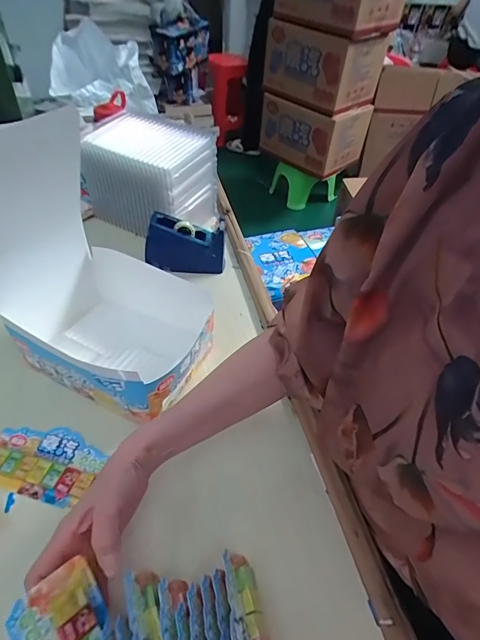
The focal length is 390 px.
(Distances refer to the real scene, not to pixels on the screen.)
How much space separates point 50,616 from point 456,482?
0.296 metres

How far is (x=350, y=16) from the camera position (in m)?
1.329

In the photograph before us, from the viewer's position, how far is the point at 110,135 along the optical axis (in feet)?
2.254

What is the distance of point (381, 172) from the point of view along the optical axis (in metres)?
0.248

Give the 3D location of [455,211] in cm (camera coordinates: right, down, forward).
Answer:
(11.5, -5.8, 20.7)

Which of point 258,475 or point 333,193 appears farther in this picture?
point 333,193

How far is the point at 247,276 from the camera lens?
0.687 meters

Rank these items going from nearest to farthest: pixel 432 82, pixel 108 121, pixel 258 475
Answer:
pixel 258 475, pixel 108 121, pixel 432 82

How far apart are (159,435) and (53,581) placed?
5.44 inches

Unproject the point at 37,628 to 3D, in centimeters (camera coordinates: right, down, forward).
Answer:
(-14.5, 22.1, 27.9)

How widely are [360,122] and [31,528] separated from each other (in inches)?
75.13

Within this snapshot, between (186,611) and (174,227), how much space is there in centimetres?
50.9

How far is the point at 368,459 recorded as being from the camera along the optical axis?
28.7 cm

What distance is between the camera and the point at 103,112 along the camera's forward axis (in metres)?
0.714

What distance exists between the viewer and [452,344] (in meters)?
0.210

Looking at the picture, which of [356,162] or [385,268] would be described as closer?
[385,268]

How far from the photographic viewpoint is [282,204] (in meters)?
2.006

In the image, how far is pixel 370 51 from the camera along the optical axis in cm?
150.5

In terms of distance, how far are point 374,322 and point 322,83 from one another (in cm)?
160.0

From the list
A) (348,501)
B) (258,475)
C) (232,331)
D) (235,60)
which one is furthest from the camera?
(235,60)

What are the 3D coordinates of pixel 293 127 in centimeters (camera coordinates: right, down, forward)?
(23.8, -86.4, 174.5)

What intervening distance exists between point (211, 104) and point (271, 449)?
204.8 centimetres
